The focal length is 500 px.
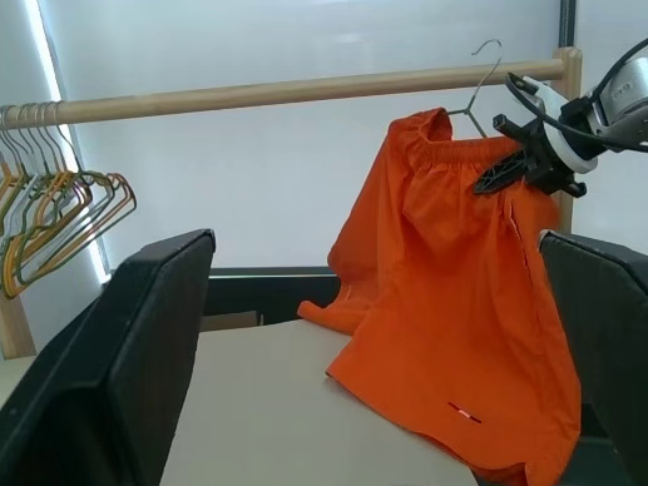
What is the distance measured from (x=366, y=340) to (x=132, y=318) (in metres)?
0.49

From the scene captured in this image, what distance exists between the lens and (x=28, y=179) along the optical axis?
2.058 feet

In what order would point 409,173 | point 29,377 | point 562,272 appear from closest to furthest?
point 29,377 → point 562,272 → point 409,173

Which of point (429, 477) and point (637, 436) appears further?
point (429, 477)

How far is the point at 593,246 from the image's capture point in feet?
0.29

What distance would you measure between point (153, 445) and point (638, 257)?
0.08m

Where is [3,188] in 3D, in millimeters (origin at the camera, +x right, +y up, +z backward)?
(-403, 69, -617)

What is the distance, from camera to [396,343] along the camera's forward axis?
546 mm

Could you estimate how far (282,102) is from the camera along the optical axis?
0.60 m

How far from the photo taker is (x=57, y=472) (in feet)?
0.21

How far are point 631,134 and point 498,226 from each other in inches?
5.95

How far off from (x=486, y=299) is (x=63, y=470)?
496mm

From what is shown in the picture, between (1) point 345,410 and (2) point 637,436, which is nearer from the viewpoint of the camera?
(2) point 637,436

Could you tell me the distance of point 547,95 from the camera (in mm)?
462

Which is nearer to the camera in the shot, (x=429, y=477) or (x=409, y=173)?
(x=429, y=477)

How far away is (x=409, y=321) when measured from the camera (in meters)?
0.56

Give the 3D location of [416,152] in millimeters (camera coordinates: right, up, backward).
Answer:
(103, 102, -552)

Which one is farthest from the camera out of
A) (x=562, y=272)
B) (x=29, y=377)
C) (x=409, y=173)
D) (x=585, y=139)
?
(x=409, y=173)

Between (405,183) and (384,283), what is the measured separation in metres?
0.12

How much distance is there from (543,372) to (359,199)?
295 mm

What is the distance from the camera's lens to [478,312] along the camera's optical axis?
528 millimetres

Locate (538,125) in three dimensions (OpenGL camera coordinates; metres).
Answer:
(0.199, 0.110, -0.454)

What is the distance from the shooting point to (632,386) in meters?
0.08
